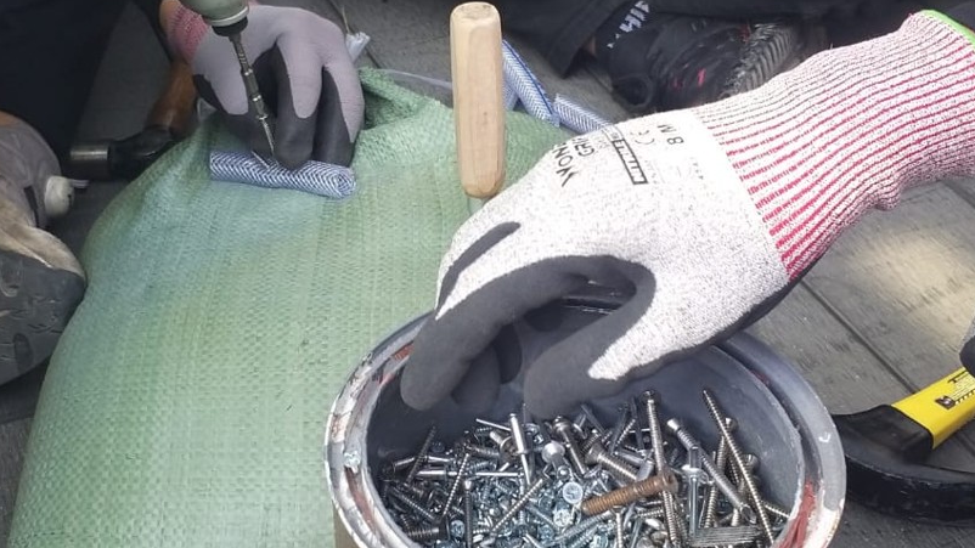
Q1. Work out how far the silver screw at column 738, row 462 is from the gloved hand reaching into bucket at column 705, row 212.
A: 40.6 cm
B: 8.7 cm
C: 18.8 cm
A1. B

Q2. Let me know the depth of the gloved hand reaching into bucket at column 705, row 212.
A: 24.8 cm
B: 117.6 cm
C: 54.0 cm
A2. C

